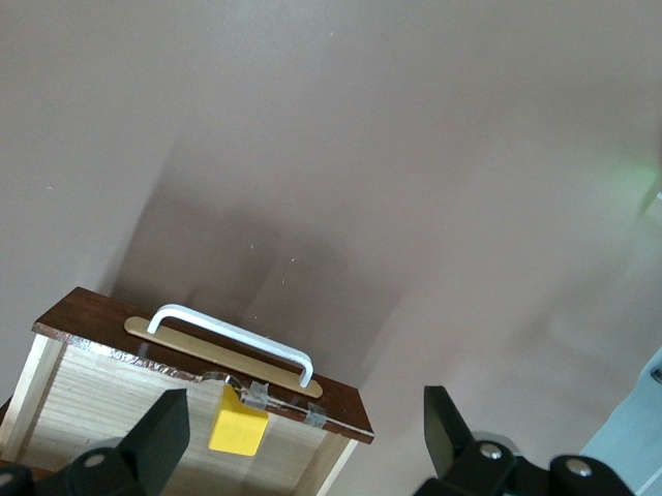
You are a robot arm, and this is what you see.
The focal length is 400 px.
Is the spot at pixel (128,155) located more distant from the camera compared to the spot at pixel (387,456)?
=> no
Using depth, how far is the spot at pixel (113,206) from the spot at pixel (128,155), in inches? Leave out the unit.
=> 2.5
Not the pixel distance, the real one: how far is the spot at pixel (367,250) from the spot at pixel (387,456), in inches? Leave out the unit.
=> 14.7
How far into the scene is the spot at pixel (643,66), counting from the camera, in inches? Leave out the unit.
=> 19.6
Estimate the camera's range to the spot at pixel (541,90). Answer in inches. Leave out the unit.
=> 19.4
